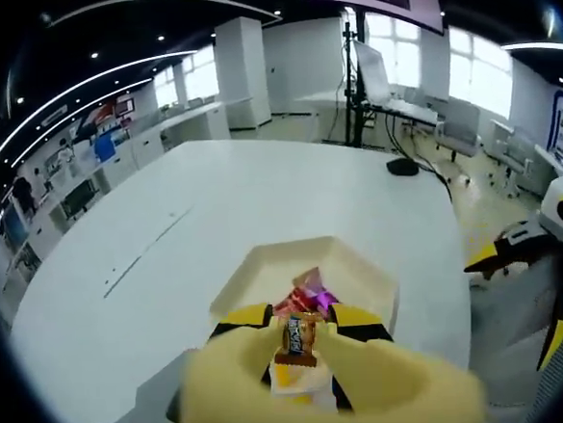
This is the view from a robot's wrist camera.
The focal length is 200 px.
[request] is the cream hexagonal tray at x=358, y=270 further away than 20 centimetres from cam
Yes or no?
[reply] yes
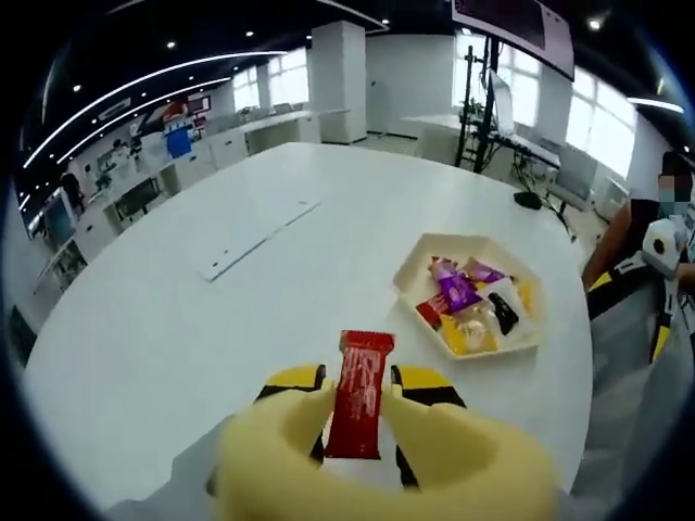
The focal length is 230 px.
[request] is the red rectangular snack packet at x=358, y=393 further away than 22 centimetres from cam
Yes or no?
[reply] no
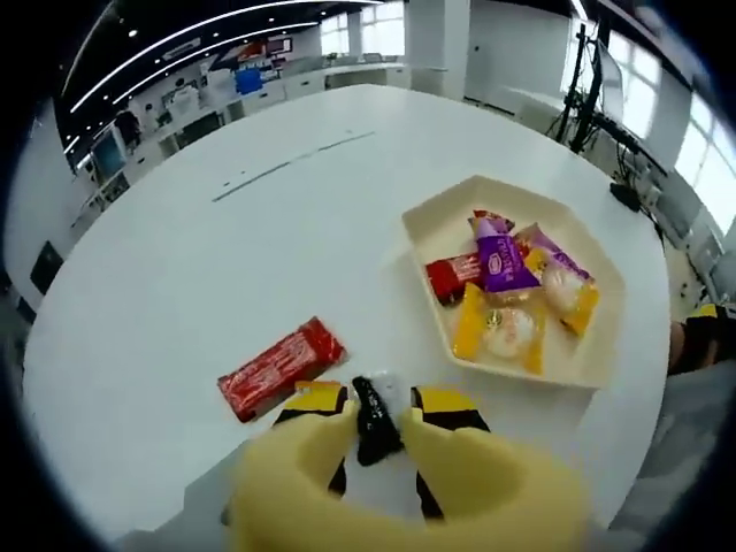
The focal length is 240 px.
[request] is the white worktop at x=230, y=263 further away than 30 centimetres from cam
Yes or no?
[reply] no
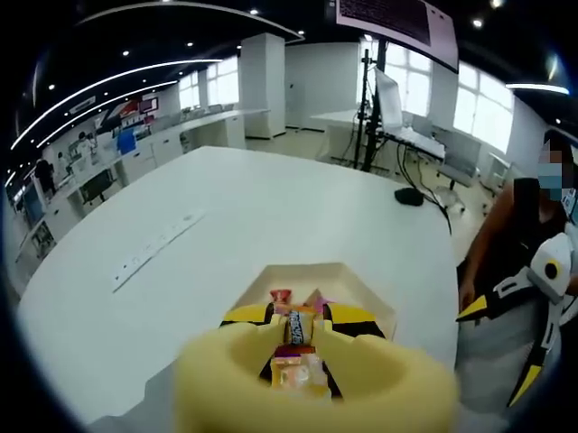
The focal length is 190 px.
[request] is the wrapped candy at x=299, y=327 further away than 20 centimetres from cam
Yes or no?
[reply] no
